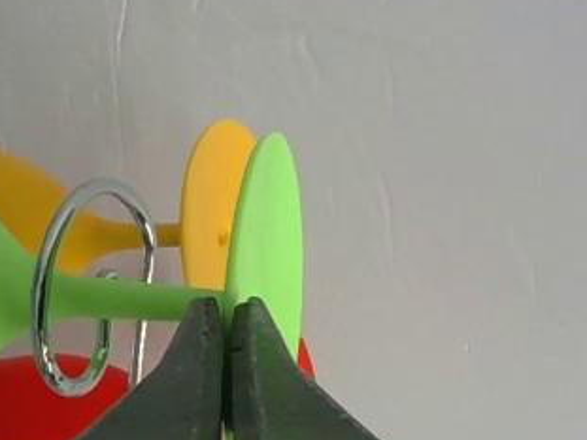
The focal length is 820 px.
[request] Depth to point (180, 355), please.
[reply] 11.0cm.
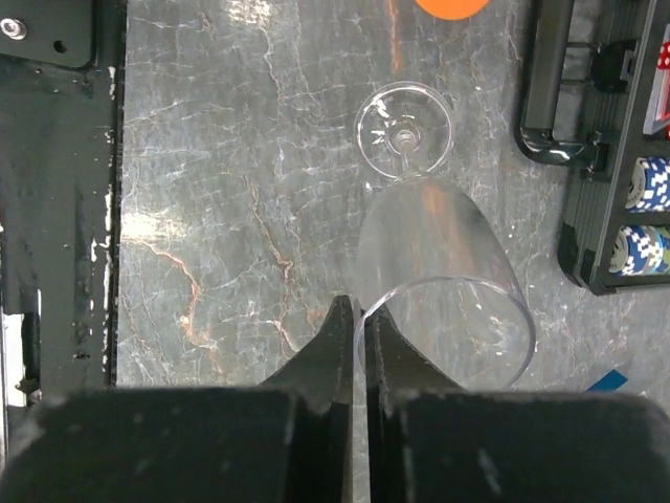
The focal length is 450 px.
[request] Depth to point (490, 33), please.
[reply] 31.0cm.
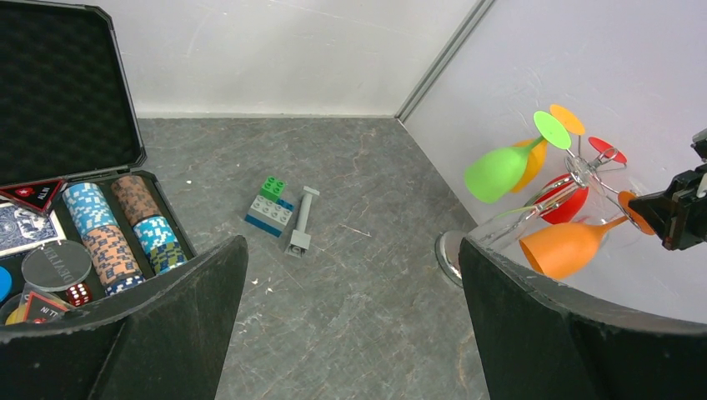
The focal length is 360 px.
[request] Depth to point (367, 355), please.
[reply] 55.6cm.
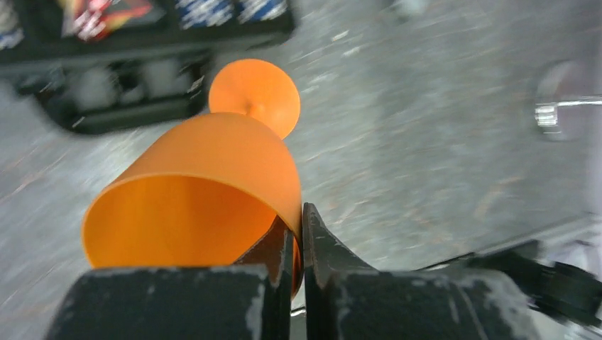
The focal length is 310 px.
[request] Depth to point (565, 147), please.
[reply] 60.1cm.
